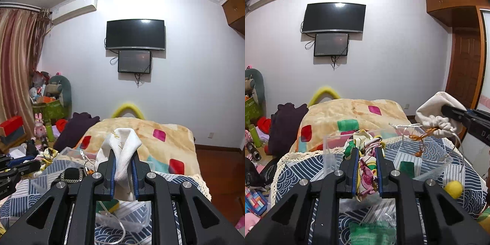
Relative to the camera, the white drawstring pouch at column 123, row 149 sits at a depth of 4.4 inches.
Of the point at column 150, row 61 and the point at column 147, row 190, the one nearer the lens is the point at column 147, row 190.
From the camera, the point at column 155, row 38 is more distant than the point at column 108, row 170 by 38.5 inches.
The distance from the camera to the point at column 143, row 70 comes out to 49.0 inches.
